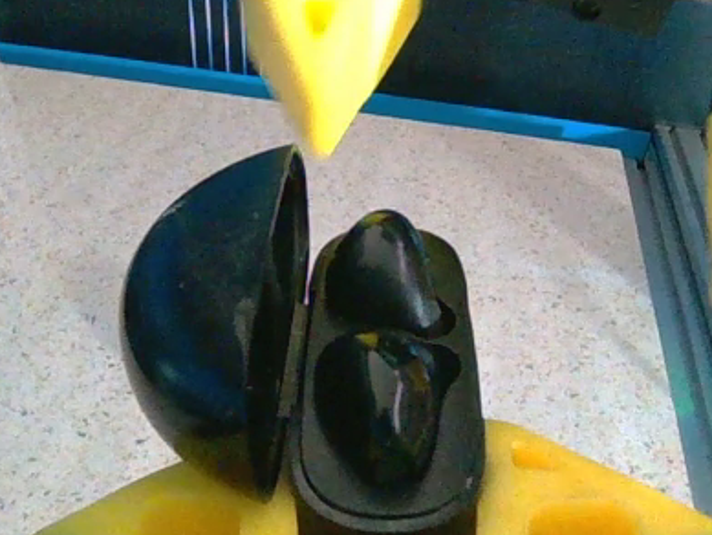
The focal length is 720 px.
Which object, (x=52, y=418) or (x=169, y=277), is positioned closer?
(x=169, y=277)

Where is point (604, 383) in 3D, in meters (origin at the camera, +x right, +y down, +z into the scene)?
(0.149, 0.069, 0.428)

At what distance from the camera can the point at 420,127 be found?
2.156 ft

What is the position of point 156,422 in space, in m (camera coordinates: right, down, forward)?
(-0.018, 0.014, 0.067)

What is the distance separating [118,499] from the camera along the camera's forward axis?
0.071 meters

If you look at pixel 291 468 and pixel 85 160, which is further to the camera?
pixel 85 160

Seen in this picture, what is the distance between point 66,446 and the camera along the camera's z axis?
383 mm

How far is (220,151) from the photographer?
1.995 ft

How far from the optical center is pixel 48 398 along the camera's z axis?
406 millimetres

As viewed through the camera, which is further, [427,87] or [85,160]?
[427,87]

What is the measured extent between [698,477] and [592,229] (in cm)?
21.1

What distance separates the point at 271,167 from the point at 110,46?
754mm

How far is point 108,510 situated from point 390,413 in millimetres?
28

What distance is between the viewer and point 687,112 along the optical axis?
665mm

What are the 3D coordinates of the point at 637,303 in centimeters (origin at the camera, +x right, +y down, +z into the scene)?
(19.2, 2.4, 48.2)

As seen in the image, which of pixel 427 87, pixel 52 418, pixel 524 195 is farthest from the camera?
pixel 427 87

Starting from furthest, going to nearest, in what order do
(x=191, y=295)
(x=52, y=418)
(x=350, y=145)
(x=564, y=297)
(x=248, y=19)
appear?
(x=350, y=145)
(x=564, y=297)
(x=52, y=418)
(x=248, y=19)
(x=191, y=295)

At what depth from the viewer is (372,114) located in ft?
2.342

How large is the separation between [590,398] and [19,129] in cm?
51.6

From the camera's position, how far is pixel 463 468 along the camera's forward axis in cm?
7.0

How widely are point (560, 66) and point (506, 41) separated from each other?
0.192ft

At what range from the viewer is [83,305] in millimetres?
463

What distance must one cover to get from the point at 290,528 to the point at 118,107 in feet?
2.142
